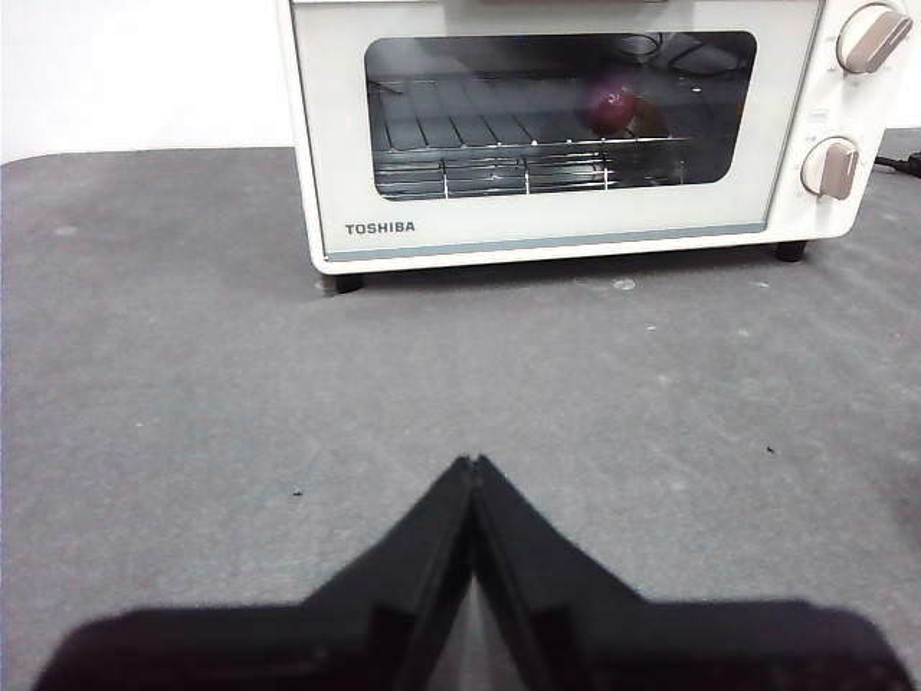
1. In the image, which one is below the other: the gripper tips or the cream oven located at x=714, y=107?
the gripper tips
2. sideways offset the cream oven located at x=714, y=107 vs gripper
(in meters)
right by 0.142 m
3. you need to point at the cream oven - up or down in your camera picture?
up
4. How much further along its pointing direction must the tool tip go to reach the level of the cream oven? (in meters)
0.306 m
